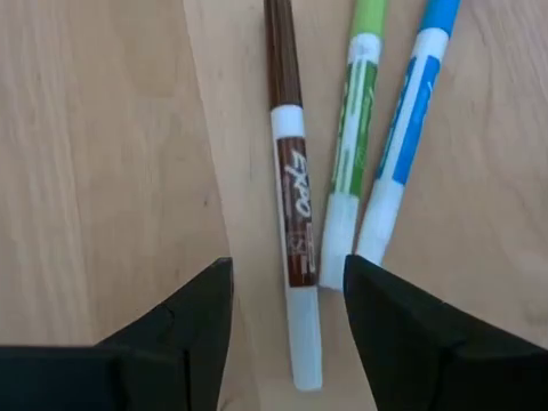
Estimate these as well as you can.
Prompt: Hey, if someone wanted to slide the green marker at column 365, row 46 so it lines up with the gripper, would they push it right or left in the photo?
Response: Left

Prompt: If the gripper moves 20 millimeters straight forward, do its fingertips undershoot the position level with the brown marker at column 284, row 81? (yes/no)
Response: Yes

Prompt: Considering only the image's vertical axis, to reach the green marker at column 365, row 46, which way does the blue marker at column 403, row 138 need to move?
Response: Up

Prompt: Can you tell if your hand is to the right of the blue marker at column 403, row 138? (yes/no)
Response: No

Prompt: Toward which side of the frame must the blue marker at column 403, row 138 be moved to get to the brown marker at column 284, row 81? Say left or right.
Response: Left

